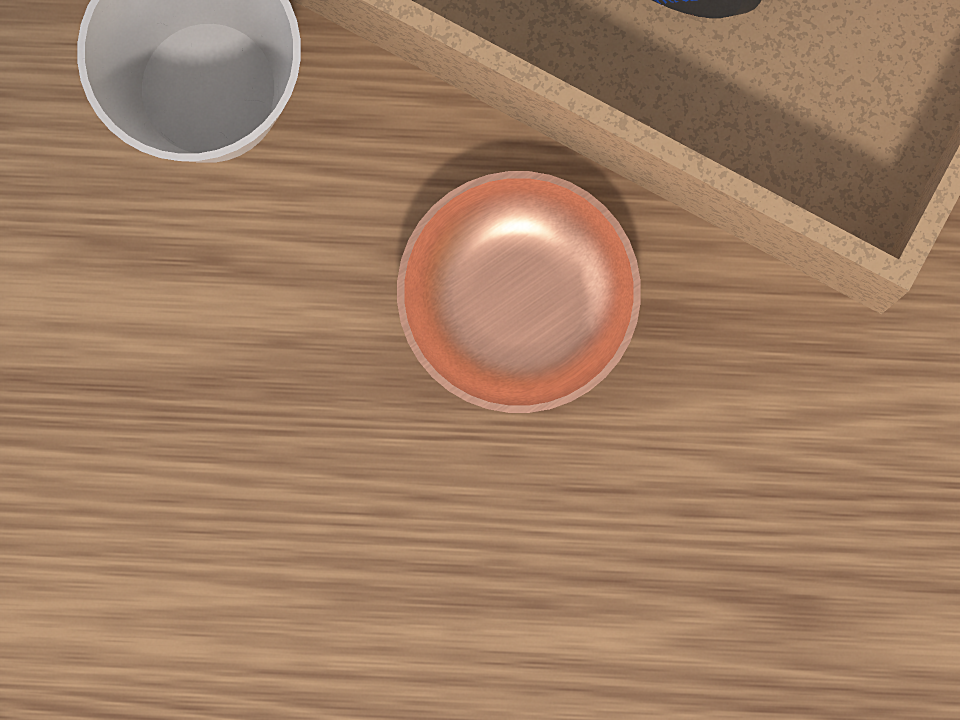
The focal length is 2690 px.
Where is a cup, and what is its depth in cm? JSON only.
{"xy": [189, 72], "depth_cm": 114.6}
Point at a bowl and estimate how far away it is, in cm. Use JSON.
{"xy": [518, 291], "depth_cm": 113.6}
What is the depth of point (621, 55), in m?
1.15
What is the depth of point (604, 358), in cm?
111.7
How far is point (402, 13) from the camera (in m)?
1.08
